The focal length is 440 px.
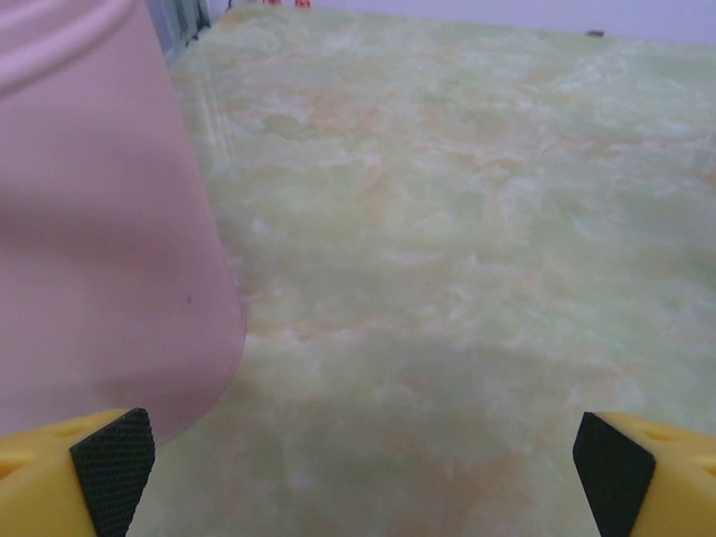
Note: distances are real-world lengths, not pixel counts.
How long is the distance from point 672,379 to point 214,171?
0.861 feet

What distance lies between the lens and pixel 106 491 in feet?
0.261

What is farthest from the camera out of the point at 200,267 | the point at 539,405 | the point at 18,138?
the point at 539,405

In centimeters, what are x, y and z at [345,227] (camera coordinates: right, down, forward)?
(-0.7, -2.2, 24.2)

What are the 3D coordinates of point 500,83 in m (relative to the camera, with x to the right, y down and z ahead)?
(0.114, -0.148, 0.350)

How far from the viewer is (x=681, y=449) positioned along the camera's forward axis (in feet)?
0.230

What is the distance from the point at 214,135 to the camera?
296 millimetres

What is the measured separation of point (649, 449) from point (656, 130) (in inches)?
12.48

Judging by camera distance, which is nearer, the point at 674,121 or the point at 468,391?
the point at 468,391

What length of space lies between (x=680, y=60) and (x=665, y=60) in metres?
0.014

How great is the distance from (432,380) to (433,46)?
0.321m

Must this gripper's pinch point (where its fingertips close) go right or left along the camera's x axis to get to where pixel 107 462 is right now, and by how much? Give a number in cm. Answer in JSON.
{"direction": "left", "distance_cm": 4.7}

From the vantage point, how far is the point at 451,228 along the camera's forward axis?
243 mm

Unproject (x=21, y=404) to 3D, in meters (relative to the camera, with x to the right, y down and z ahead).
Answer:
(-0.093, 0.038, 0.121)

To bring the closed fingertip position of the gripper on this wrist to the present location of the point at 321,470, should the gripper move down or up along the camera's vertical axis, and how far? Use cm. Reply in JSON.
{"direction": "down", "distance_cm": 4.5}

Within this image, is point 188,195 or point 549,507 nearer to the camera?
point 188,195

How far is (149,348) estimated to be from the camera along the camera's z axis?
13.2 centimetres

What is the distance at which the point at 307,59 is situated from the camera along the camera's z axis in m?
0.370

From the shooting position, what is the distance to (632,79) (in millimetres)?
357

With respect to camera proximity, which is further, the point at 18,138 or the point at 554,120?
the point at 554,120

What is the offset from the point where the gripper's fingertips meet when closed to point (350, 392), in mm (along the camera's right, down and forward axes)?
(-4, 21, 85)

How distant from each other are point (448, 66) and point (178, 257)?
1.040 ft

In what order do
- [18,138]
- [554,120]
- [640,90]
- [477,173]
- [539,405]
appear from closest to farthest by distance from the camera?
[18,138], [539,405], [477,173], [554,120], [640,90]

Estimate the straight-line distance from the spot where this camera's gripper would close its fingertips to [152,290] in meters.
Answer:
0.069

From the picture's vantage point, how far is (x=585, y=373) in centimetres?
18.8

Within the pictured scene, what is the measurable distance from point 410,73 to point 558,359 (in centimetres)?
26.2

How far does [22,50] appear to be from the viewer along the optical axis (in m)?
0.072
